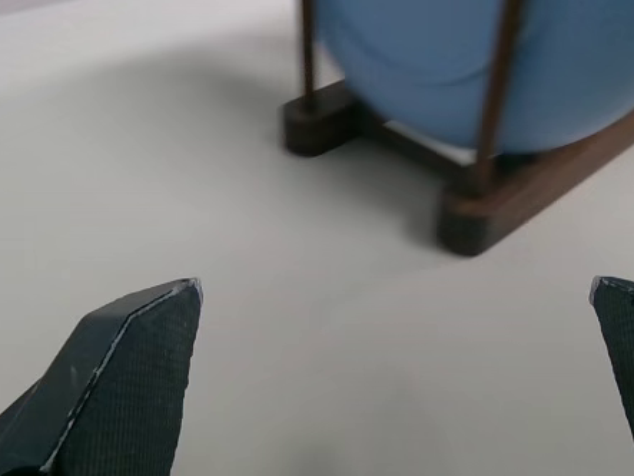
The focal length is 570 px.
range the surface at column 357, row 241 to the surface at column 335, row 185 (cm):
3.6
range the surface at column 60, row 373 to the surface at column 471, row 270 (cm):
15.0
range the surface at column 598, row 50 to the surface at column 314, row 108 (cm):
12.3
